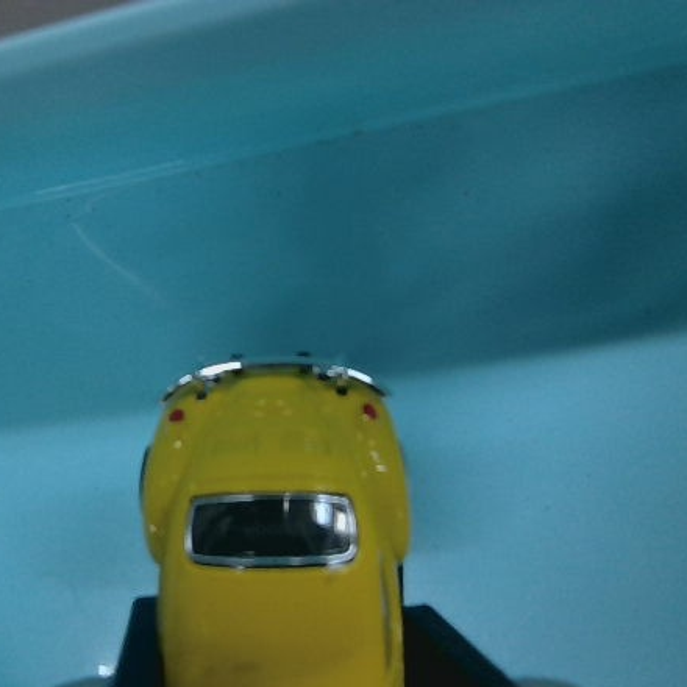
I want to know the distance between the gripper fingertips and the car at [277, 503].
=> It's 50 millimetres.
